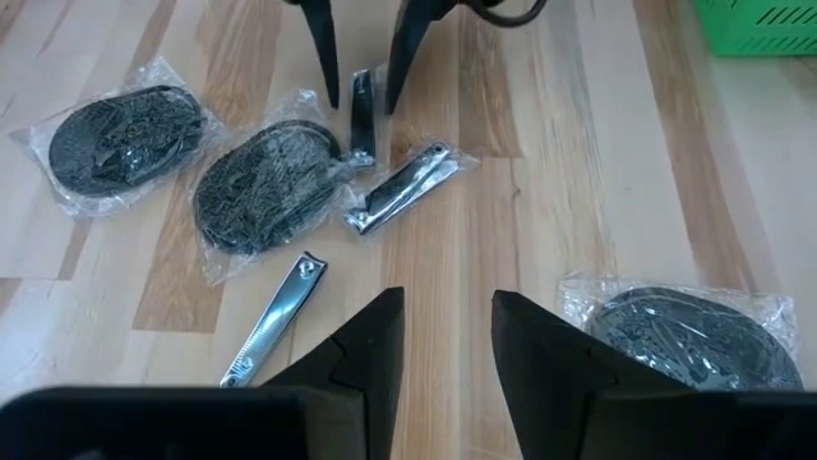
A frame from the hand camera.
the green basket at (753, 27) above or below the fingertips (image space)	above
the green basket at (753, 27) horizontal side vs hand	right
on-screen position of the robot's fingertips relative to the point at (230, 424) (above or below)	above
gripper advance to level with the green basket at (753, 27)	197 mm
